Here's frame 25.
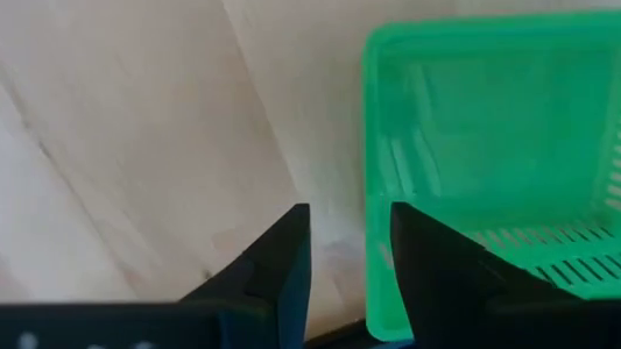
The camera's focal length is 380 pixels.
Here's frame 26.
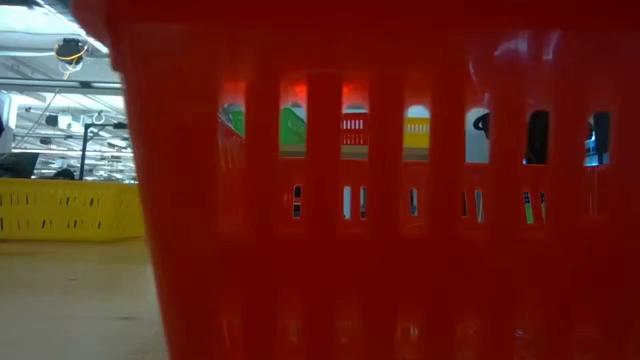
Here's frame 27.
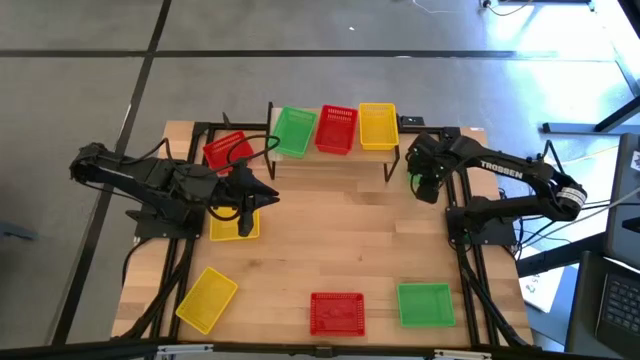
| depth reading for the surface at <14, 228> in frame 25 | 16.7 cm. |
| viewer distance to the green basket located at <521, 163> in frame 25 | 18.5 cm. |
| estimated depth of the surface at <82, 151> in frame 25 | 16.0 cm. |
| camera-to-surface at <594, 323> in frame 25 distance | 3.9 cm. |
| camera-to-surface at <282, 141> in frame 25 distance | 16.9 cm. |
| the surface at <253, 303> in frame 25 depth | 5.6 cm. |
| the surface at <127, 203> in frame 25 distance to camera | 16.9 cm. |
